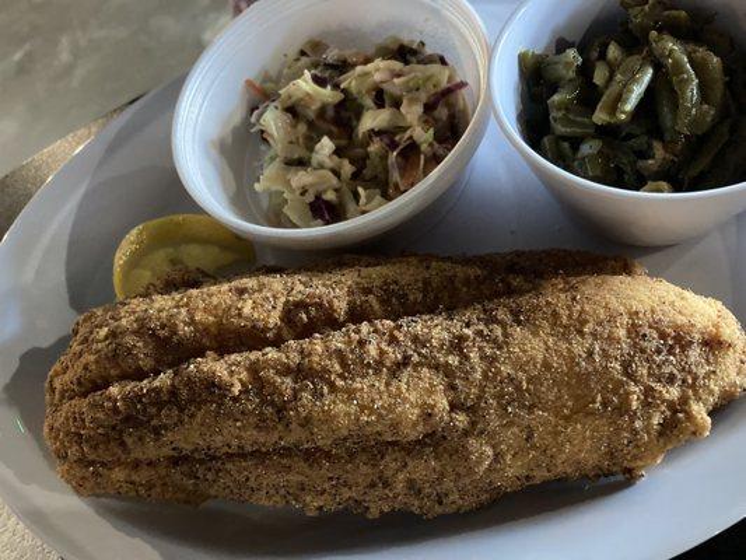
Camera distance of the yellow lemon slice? Seen from the camera, the yellow lemon slice lies at a depth of 16.9 inches.
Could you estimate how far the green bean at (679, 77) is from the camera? The range from the camera to the green bean at (679, 77) is 14.5 inches.
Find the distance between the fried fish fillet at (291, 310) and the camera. The fried fish fillet at (291, 310) sits 14.6 inches from the camera.
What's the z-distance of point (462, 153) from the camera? Point (462, 153) sits 15.4 inches from the camera.
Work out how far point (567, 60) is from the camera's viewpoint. The distance from the camera to point (567, 60) is 14.9 inches.
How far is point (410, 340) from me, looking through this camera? Relative to the camera, point (410, 340) sits at a depth of 14.0 inches.
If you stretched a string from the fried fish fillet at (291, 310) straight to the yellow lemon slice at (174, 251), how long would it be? The estimated distance from the yellow lemon slice at (174, 251) to the fried fish fillet at (291, 310) is 2.9 inches.
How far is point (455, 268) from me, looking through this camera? The distance from the camera to point (455, 268) is 15.0 inches.
